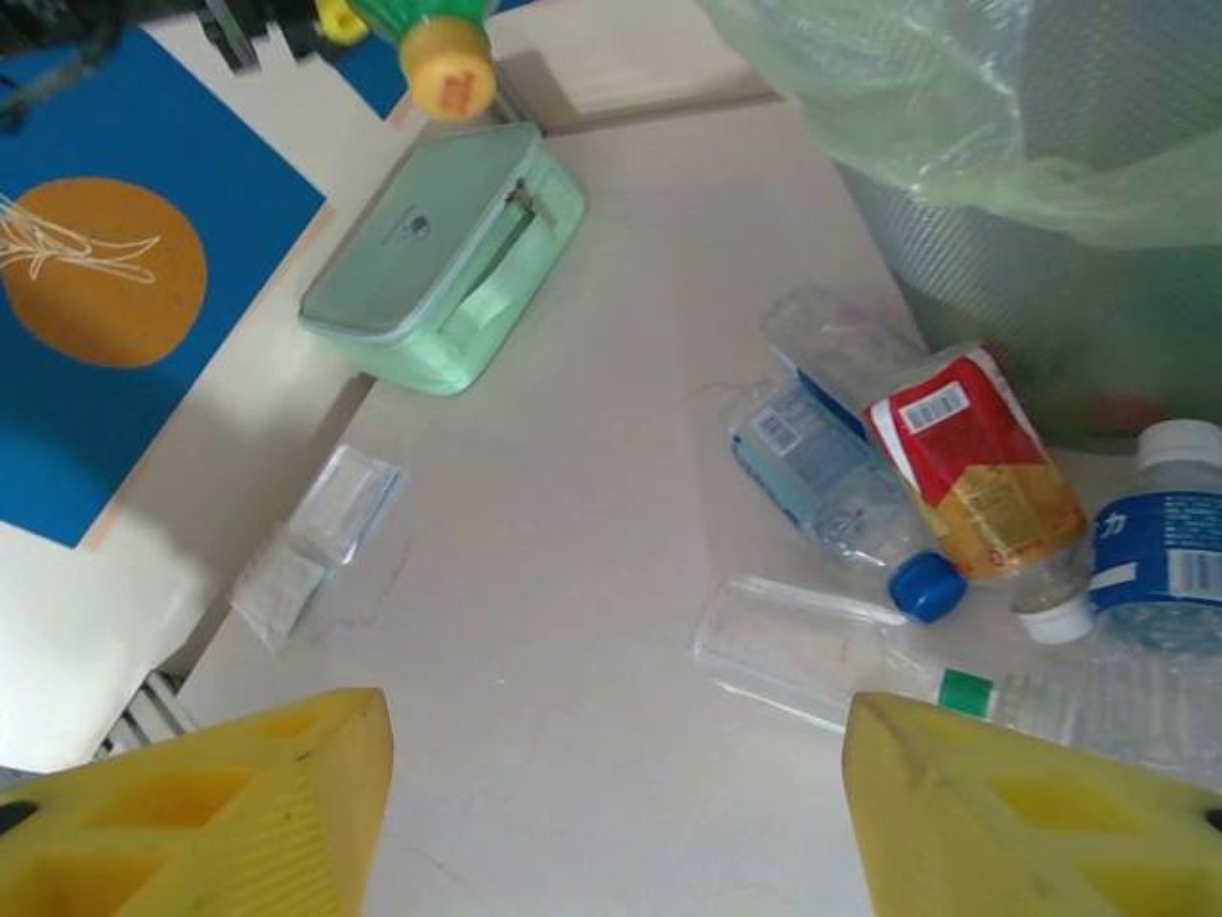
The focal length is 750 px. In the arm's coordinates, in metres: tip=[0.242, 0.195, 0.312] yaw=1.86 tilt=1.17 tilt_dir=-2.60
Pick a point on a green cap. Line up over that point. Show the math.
Green cap: at (967, 692)
Where the gripper would land: below the image
Gap right in the image ≈ 0.018 m
Gap up in the image ≈ 0.077 m
Image right, in the arm's axes = (cos(yaw), sin(yaw)) = (cos(1.86), sin(1.86)) = (-0.285, 0.958)
Image up, in the arm's axes = (-sin(yaw), cos(yaw)) = (-0.958, -0.285)
Move = gap right · image right + gap up · image up = 0.018 · (-0.285, 0.958) + 0.077 · (-0.958, -0.285) = (-0.079, -0.005) m
Target = tip + move = (0.242, 0.195) + (-0.079, -0.005) = (0.163, 0.190) m
Length of the move = √((-0.079)² + (-0.005)²) = 0.079 m
Already lined up (within 0.02 m)? 0.079 ≥ 0.02, so no
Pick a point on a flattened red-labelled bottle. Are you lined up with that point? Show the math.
Flattened red-labelled bottle: at (955, 459)
Where the gripper would land: below the image
Gap right in the image ≈ 0.042 m
Gap up in the image ≈ 0.155 m
Image right, in the arm's axes = (cos(yaw), sin(yaw)) = (cos(1.86), sin(1.86)) = (-0.285, 0.958)
Image up, in the arm's axes = (-sin(yaw), cos(yaw)) = (-0.958, -0.285)
Move = gap right · image right + gap up · image up = 0.042 · (-0.285, 0.958) + 0.155 · (-0.958, -0.285) = (-0.160, -0.004) m
Target = tip + move = (0.242, 0.195) + (-0.160, -0.004) = (0.082, 0.191) m
Length of the move = √((-0.160)² + (-0.004)²) = 0.160 m
Lined up (within 0.02 m)? 0.160 ≥ 0.02, so no
